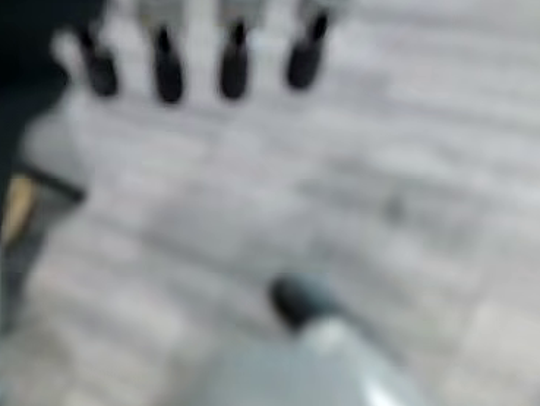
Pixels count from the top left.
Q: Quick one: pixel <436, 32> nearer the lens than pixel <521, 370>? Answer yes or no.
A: No
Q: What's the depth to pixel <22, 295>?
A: 28.0 inches
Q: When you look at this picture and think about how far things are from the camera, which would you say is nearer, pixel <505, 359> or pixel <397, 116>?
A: Pixel <505, 359>
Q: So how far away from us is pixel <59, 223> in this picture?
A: 29.2 inches
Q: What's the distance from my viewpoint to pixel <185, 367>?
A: 25.3 inches
